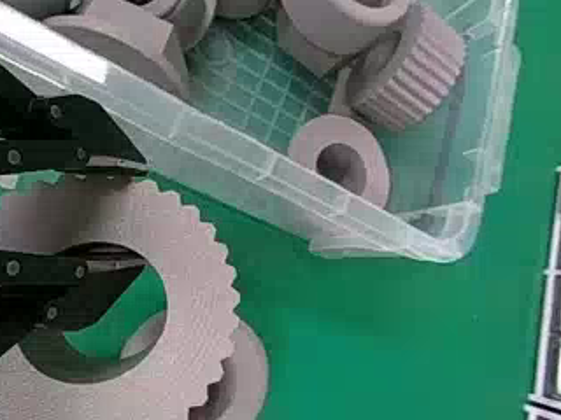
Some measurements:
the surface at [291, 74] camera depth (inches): 14.5
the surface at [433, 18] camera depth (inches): 12.2
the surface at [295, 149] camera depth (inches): 11.8
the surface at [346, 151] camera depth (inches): 12.9
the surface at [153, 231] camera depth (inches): 6.0
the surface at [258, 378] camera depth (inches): 10.3
